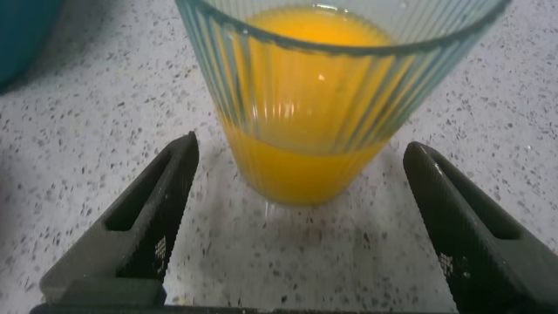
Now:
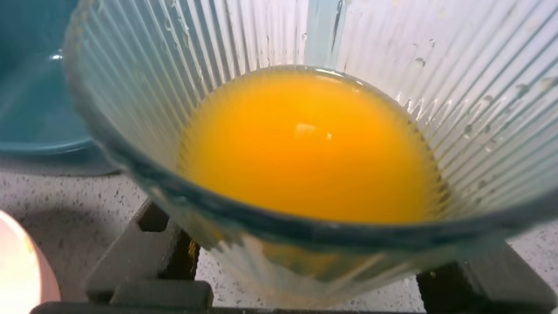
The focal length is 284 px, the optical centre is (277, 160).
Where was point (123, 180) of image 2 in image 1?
[7, 99]
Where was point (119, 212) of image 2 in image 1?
[0, 139]
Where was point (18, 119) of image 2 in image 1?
out of view
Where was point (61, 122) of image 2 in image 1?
out of view
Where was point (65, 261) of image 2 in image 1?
out of view
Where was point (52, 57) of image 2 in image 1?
out of view
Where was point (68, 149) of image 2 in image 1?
out of view
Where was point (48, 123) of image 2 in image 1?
out of view
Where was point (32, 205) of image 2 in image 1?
out of view
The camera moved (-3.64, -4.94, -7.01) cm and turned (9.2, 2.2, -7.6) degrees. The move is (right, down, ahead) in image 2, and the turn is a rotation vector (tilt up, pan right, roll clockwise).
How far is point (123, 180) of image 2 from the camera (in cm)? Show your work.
Same point in image 1: (7, 99)
Lens distortion: small
Corrected for the turn = (7, 99) rotated by (-9.2, -2.2, 7.6) degrees = (2, 108)
Parallax in x = 2 - 123 = -121 px
Pixels from centre = 2 - 277 = -275 px
Depth = (focal length * move right - pixels from centre * move ahead) / parallax = (284 * (-3.64) - (-275) * (-7.01)) / (-121) = (-1033.76 - 1927.75) / (-121) = -2961.51 / (-121) = 24.5 cm
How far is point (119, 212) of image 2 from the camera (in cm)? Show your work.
Same point in image 1: (0, 139)
Lens distortion: small
Corrected for the turn = (0, 139) rotated by (-9.2, -2.2, 7.6) degrees = (-17, 146)
Parallax in x = -17 - 119 = -136 px
Pixels from centre = -17 - 277 = -294 px
Depth = (focal length * move right - pixels from centre * move ahead) / parallax = (284 * (-3.64) - (-294) * (-7.01)) / (-136) = (-1033.76 - 2060.94) / (-136) = -3094.7 / (-136) = 22.8 cm
